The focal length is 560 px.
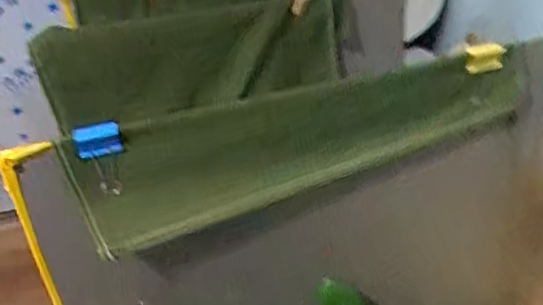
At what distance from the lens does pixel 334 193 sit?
50.6 centimetres

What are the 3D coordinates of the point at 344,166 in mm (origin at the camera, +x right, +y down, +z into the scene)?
(64, 13, 492)

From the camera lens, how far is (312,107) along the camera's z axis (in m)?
0.47

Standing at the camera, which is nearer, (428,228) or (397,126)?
(397,126)

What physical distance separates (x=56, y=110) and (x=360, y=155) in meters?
0.44

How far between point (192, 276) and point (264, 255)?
7.1 centimetres

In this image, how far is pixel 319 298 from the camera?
57.6 centimetres

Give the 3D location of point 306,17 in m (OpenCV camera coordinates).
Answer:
(0.048, -0.185, 0.765)

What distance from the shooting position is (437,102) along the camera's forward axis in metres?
0.49

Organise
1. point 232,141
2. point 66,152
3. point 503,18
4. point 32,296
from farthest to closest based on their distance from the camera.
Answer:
1. point 32,296
2. point 503,18
3. point 232,141
4. point 66,152

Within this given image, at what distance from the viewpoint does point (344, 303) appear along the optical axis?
0.58 m

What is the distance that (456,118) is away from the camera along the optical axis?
19.91 inches

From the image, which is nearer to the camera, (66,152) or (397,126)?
(66,152)

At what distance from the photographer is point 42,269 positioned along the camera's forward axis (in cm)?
45.7

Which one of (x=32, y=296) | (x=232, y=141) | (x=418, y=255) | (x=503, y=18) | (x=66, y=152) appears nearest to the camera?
(x=66, y=152)

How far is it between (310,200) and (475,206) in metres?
0.19

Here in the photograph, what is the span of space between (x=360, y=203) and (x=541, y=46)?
22.2cm

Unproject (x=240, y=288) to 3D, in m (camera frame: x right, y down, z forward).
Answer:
(-0.030, 0.134, 0.553)

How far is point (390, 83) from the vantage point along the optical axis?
18.29 inches

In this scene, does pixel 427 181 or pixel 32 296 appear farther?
pixel 32 296

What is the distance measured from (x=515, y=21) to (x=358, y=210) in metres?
1.20

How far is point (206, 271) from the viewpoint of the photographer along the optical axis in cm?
52.9

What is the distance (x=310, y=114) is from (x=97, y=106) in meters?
0.32
